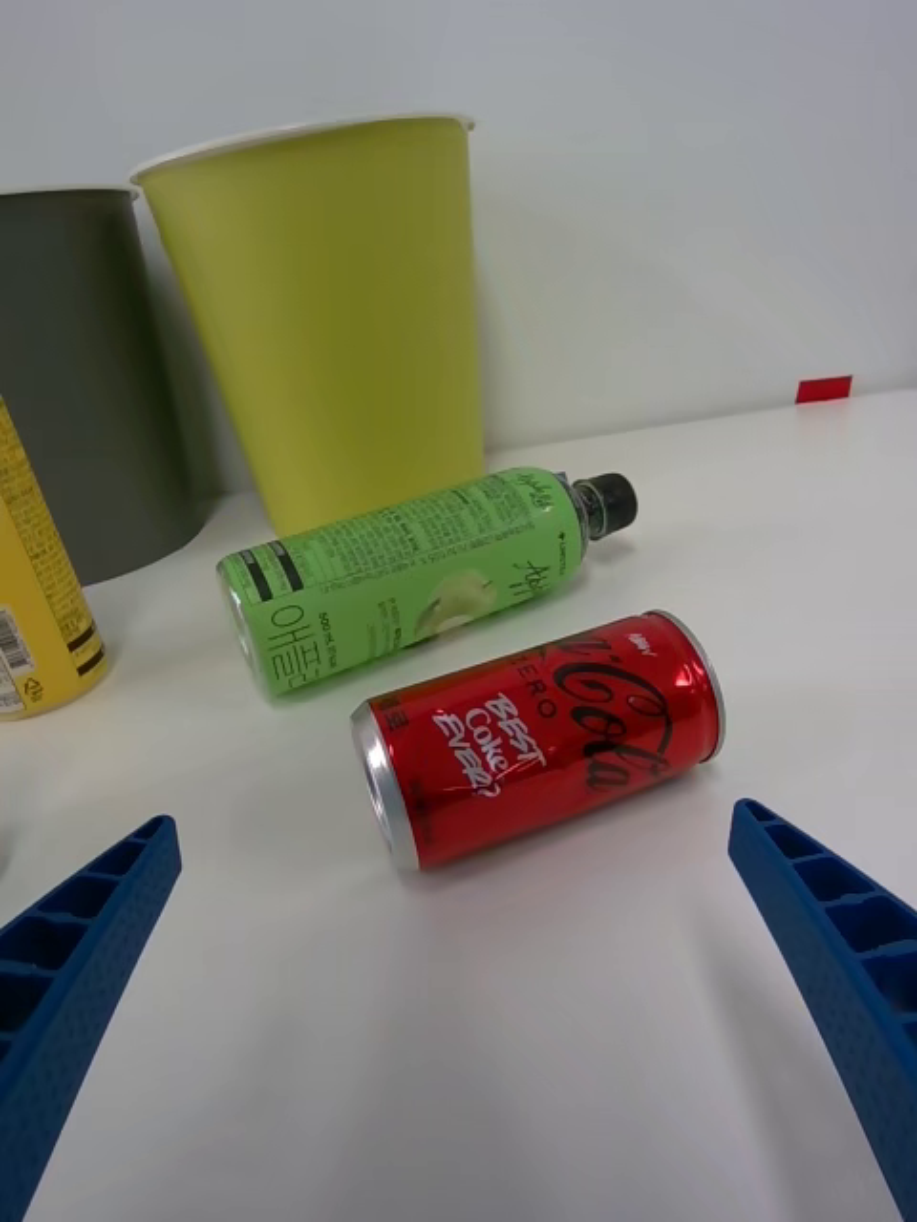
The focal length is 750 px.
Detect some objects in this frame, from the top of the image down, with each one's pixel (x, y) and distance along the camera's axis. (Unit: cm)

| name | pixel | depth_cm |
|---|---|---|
| yellow-green bucket | [325, 273] | 40.2 |
| dark gray bucket | [85, 386] | 45.3 |
| green bottle | [314, 606] | 30.5 |
| red Coca-Cola can | [459, 764] | 20.5 |

